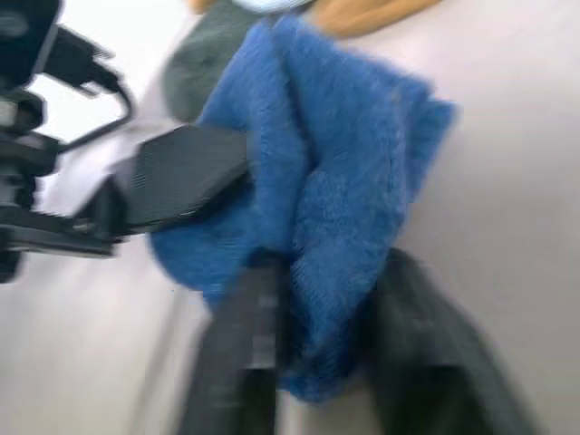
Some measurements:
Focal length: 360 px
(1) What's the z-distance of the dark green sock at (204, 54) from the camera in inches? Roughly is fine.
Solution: 7
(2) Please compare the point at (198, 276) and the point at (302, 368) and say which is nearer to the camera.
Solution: point at (302, 368)
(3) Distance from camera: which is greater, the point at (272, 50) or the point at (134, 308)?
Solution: point at (134, 308)
